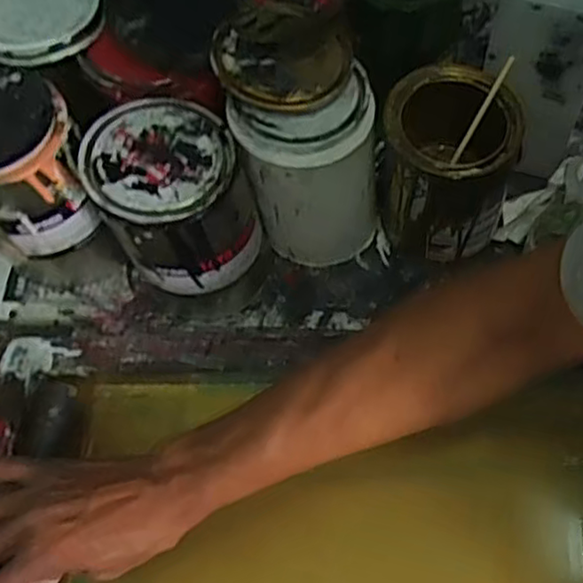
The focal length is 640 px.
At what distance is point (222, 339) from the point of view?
53.4 cm

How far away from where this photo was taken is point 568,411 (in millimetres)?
438

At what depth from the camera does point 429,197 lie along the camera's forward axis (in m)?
0.52

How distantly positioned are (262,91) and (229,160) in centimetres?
5.5

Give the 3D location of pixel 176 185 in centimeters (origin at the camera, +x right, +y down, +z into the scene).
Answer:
(-7.4, -7.0, 50.0)

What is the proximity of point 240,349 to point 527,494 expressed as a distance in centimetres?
25.2

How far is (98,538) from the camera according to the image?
407 mm

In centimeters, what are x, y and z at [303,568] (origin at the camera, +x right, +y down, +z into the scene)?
(0.9, 20.8, 46.5)

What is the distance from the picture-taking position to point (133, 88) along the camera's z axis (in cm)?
55.1

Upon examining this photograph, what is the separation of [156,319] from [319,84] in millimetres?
253

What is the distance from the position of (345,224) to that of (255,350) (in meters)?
0.15

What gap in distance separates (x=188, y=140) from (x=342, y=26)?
0.15 metres

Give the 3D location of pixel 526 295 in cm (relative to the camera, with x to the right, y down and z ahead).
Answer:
(12.6, 0.1, 32.8)

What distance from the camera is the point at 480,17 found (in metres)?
0.69

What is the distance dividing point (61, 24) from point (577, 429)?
49.5cm

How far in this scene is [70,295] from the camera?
643 millimetres

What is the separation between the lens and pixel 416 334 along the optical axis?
0.36m

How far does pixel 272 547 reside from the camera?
47.2cm
